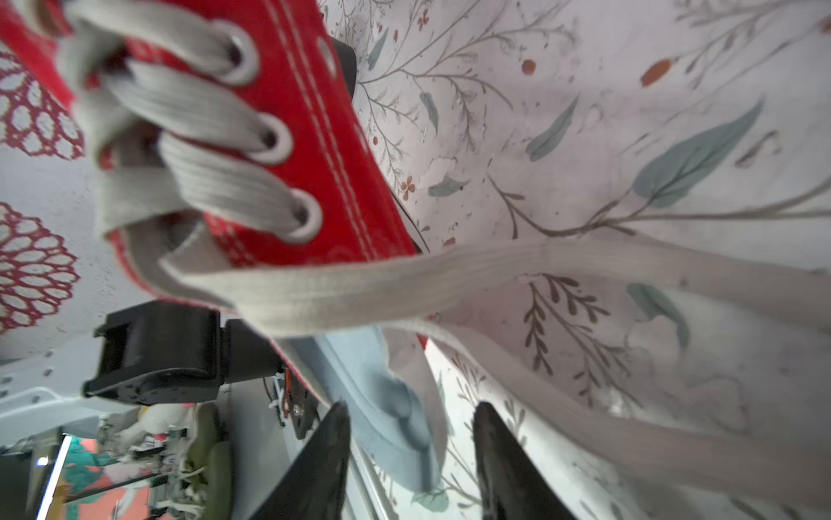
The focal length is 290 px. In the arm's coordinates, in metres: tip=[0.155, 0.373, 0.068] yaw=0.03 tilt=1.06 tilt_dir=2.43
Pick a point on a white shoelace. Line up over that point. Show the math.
White shoelace: pixel (708, 456)
Where the gripper would land: (504, 395)
Offset right in the image ≈ 0.061 m
Offset up in the image ≈ -0.002 m
Image right, in the arm's axes = (cos(yaw), sin(yaw)) = (cos(0.03), sin(0.03)) = (1.000, 0.030)
Image up, in the arm's axes = (-sin(yaw), cos(yaw)) = (-0.030, 1.000)
Move = offset right * image right + offset up * image up = 0.061 * (1.000, 0.030) + (-0.002) * (-0.030, 1.000) = (0.061, 0.000) m
Goal = tip + move = (0.155, 0.373) + (0.061, 0.000) = (0.216, 0.373) m
Length of the move = sqrt(0.061^2 + 0.000^2) = 0.061 m
Lined up already (within 0.02 m)? 0.061 >= 0.02, so no
